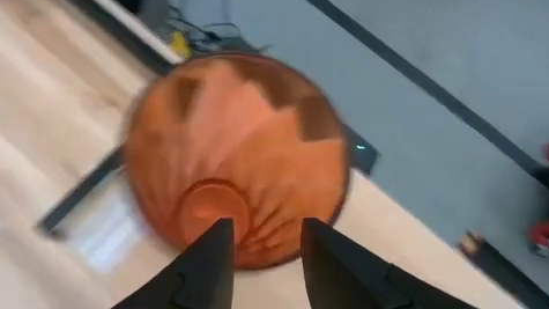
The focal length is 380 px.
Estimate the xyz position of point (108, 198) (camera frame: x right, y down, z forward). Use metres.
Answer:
(-0.126, 0.033, 0.271)

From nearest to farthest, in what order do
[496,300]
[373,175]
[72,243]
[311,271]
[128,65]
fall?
1. [311,271]
2. [72,243]
3. [496,300]
4. [128,65]
5. [373,175]

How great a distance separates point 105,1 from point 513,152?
155.3 cm

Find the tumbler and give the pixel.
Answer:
(235, 161)

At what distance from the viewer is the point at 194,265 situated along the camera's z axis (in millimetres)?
72

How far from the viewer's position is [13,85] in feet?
1.40

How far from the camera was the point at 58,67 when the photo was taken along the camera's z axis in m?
0.45

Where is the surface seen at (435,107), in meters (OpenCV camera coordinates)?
(0.618, -0.182, 1.527)

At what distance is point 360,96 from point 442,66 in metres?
0.38

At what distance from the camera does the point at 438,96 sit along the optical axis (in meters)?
1.54

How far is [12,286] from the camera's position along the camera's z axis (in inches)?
14.12

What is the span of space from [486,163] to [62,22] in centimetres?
149.3

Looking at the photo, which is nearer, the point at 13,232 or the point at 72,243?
the point at 72,243

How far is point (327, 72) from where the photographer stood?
4.866 feet

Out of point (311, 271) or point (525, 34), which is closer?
point (311, 271)

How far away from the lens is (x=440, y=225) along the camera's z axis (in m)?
1.37

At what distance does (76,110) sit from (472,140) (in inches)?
57.56

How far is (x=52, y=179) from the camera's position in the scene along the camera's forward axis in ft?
1.32
